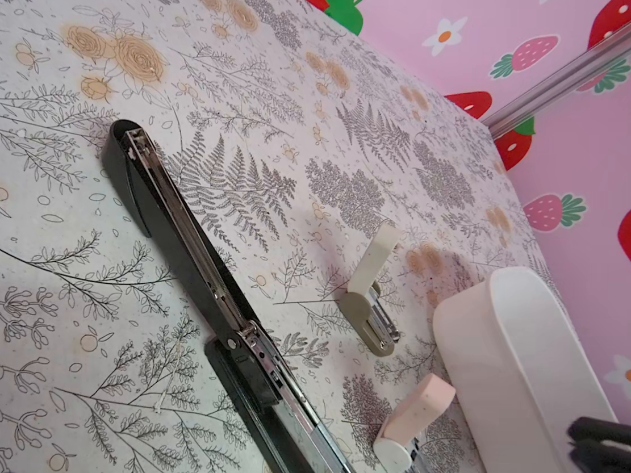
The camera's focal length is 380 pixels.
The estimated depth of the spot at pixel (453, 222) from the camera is 58 cm.
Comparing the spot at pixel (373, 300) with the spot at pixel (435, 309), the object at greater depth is the spot at pixel (435, 309).
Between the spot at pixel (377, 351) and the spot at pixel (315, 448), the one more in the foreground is the spot at pixel (315, 448).
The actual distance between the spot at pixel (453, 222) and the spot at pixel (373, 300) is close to 28 cm.
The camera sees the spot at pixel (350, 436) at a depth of 28 cm.
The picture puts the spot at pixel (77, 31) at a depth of 26 cm.
